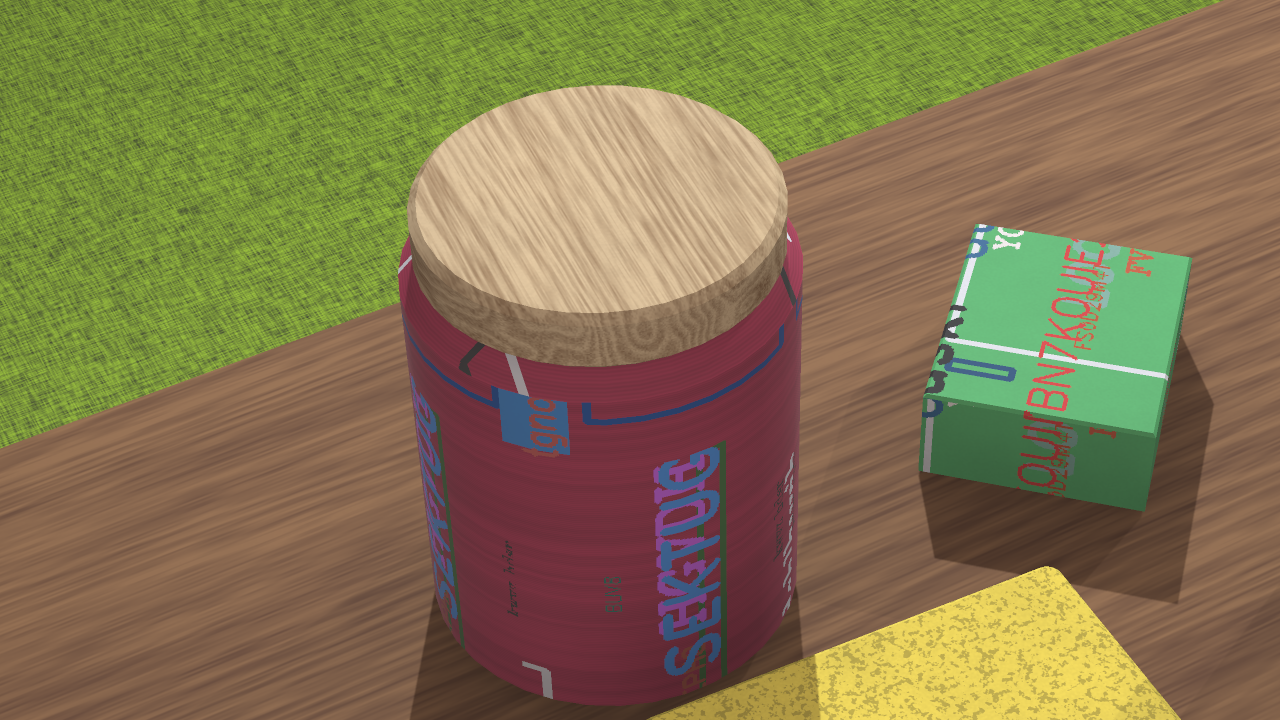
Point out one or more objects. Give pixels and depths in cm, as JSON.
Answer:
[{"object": "jar", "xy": [606, 390], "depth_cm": 52.8}]

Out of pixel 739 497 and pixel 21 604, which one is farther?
pixel 21 604

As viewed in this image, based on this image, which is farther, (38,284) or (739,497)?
(38,284)

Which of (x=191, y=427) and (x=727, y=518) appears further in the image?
(x=191, y=427)

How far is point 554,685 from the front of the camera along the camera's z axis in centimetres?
59.2

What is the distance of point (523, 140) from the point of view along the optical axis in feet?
1.845

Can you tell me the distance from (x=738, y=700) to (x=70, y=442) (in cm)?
21.7

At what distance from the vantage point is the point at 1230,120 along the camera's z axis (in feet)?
2.503

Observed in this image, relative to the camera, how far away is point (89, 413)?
197.8cm

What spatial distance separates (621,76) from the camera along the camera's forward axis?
228.7 centimetres

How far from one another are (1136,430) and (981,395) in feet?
0.129

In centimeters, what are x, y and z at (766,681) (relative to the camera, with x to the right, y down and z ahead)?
(2.8, 7.0, 55.6)

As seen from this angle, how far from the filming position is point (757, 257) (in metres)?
0.532

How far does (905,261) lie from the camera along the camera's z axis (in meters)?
0.719

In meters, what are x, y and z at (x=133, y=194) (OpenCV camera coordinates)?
(-0.435, -0.142, 2.180)

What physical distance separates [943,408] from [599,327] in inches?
5.83

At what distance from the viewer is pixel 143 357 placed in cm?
202.5

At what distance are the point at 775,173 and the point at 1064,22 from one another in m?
1.835
